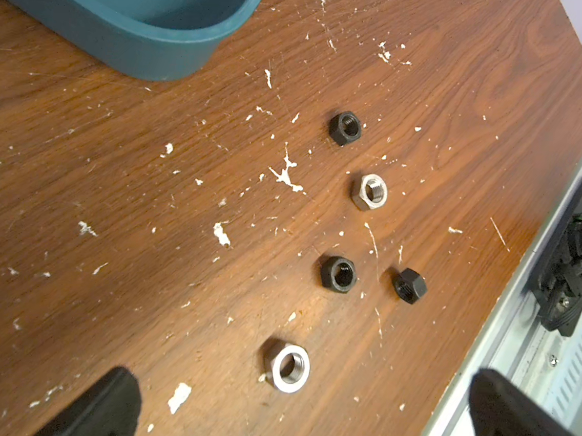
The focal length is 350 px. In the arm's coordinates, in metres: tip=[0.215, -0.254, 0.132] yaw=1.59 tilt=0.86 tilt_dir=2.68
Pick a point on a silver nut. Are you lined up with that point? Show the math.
Silver nut: at (368, 194)
Where the gripper would land if it went straight down: (202, 329)
Gap right in the picture ≈ 0.117 m
Gap up in the picture ≈ 0.083 m
Picture right, in the arm's axes = (cos(yaw), sin(yaw)) = (cos(1.59), sin(1.59)) = (-0.019, 1.000)
Picture up, in the arm's axes = (-sin(yaw), cos(yaw)) = (-1.000, -0.019)
Move = gap right × picture right + gap up × picture up = 0.117 × (-0.019, 1.000) + 0.083 × (-1.000, -0.019) = (-0.085, 0.115) m
Goal = tip + move = (0.215, -0.254) + (-0.085, 0.115) = (0.130, -0.139) m
Length of the move = √((-0.085)² + 0.115²) = 0.143 m
Lined up (within 0.02 m)? 0.143 ≥ 0.02, so no
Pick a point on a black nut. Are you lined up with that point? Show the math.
Black nut: at (409, 284)
Where the gripper would land if it went straight down: (202, 329)
Gap right in the picture ≈ 0.139 m
Gap up in the picture ≈ 0.022 m
Picture right, in the arm's axes = (cos(yaw), sin(yaw)) = (cos(1.59), sin(1.59)) = (-0.019, 1.000)
Picture up, in the arm's axes = (-sin(yaw), cos(yaw)) = (-1.000, -0.019)
Move = gap right × picture right + gap up × picture up = 0.139 × (-0.019, 1.000) + 0.022 × (-1.000, -0.019) = (-0.025, 0.139) m
Goal = tip + move = (0.215, -0.254) + (-0.025, 0.139) = (0.190, -0.115) m
Length of the move = √((-0.025)² + 0.139²) = 0.141 m
Lined up (within 0.02 m)? 0.141 ≥ 0.02, so no
